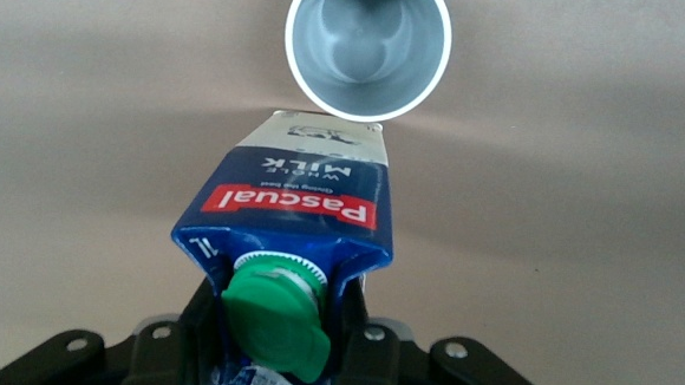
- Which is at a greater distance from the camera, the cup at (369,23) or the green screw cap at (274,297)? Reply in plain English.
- It's the cup.
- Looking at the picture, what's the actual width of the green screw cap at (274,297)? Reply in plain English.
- 2.9 centimetres wide.
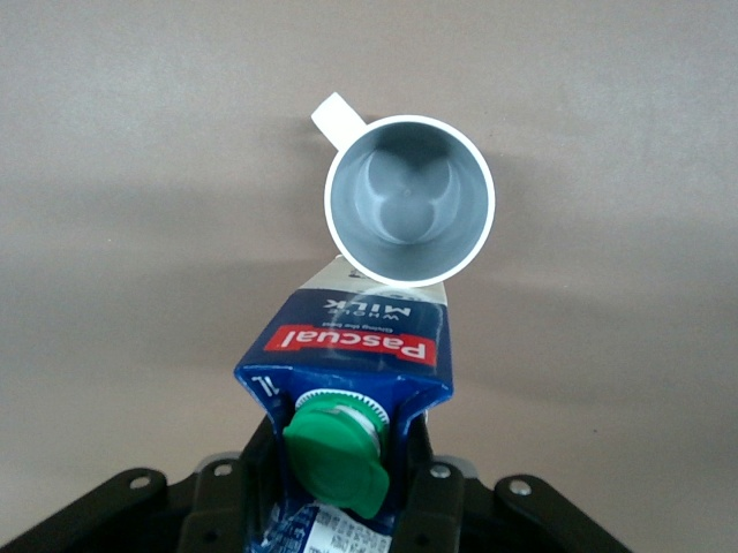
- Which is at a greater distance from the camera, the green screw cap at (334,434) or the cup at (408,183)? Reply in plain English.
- It's the cup.
